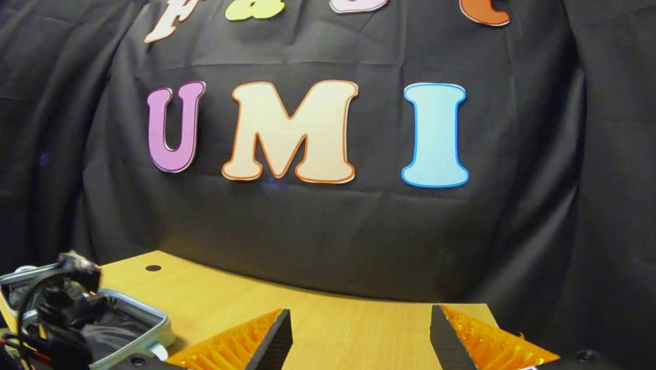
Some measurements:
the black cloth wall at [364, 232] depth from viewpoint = 703 millimetres.
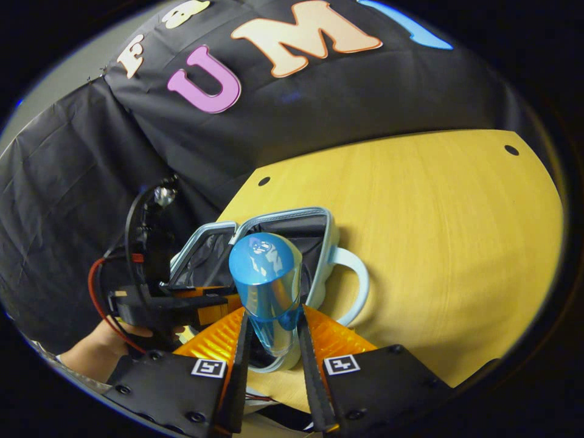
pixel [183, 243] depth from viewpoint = 1046 millimetres.
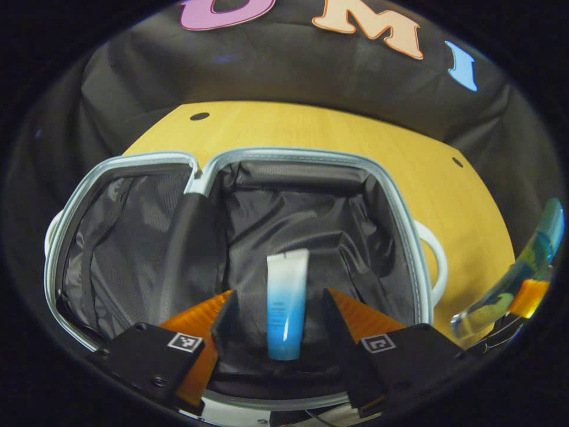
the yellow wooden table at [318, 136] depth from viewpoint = 390 millimetres.
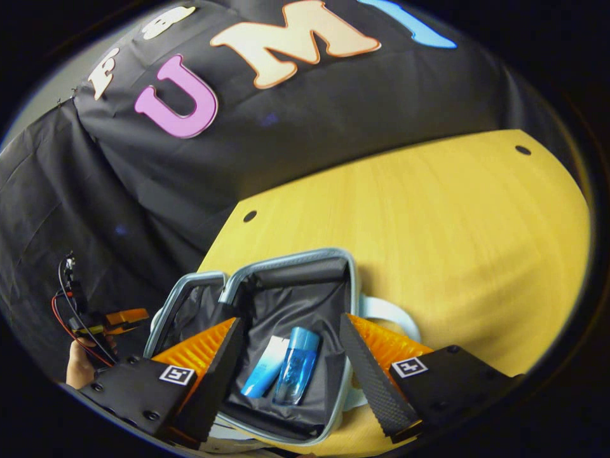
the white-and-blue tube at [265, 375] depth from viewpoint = 213 millimetres.
